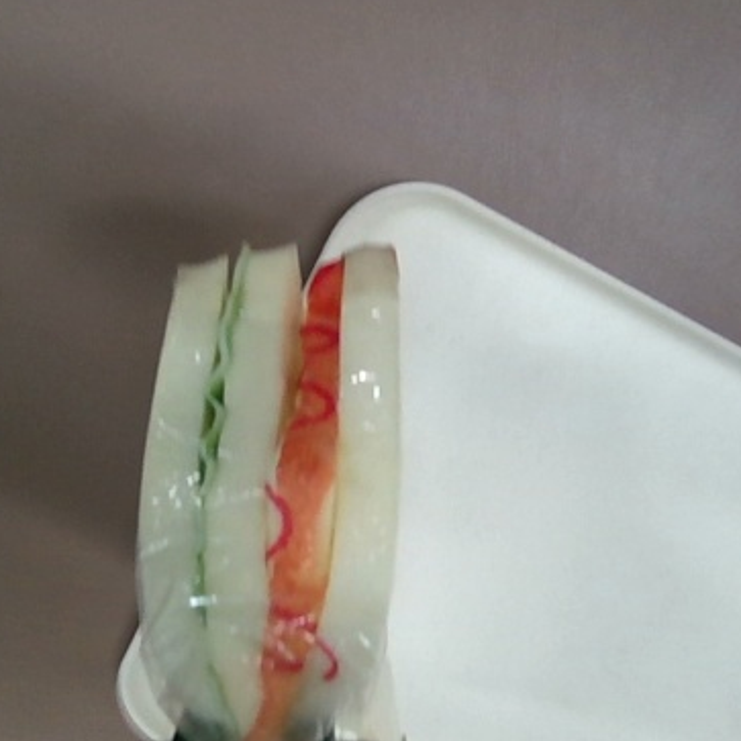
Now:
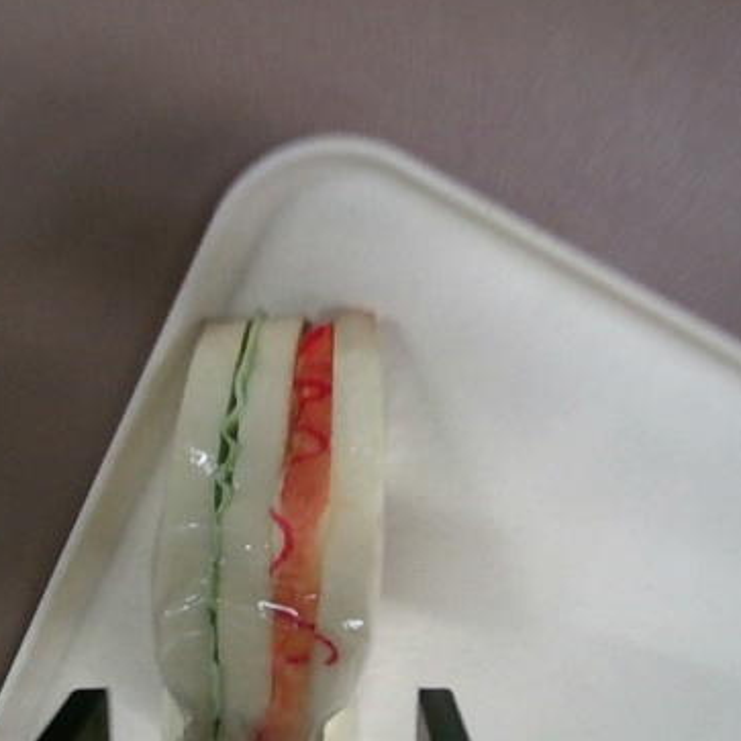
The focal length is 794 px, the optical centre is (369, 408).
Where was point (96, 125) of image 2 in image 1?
[234, 181]
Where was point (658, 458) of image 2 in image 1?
[636, 416]
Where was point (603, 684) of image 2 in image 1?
[597, 584]
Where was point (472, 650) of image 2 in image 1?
[502, 560]
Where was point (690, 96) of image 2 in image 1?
[657, 160]
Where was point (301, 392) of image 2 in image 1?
moved
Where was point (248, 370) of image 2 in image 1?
moved
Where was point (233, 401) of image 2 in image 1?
moved
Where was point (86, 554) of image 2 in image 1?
hidden
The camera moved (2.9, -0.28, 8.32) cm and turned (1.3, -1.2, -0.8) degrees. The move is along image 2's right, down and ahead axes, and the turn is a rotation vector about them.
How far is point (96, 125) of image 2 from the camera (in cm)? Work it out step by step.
Same point in image 1: (234, 181)
Lens distortion: small
Without the rotation = (234, 181) rotated by (-1.3, 1.2, 0.8) degrees = (255, 199)
Parallax in x = 255 - 96 = 159 px
Pixels from centre = 255 - 369 = -114 px
Depth = (focal length * move right - pixels from centre * move ahead) / parallax = (794 * 2.9 - (-114) * 8.32) / 159 = (2302.6 - (-948.48)) / 159 = 3251.08 / 159 = 20.4 cm
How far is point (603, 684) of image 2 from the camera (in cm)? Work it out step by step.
Same point in image 1: (597, 584)
Lens distortion: small
Without the rotation = (597, 584) rotated by (-1.3, 1.2, 0.8) degrees = (614, 607)
Parallax in y = 607 - 684 = -77 px
Pixels from centre = 607 - 408 = 199 px
Depth = (focal length * move down - pixels from centre * move ahead) / parallax = (794 * (-0.28) - 199 * 8.32) / (-77) = (-222.32 - 1655.68) / (-77) = -1878 / (-77) = 24.4 cm
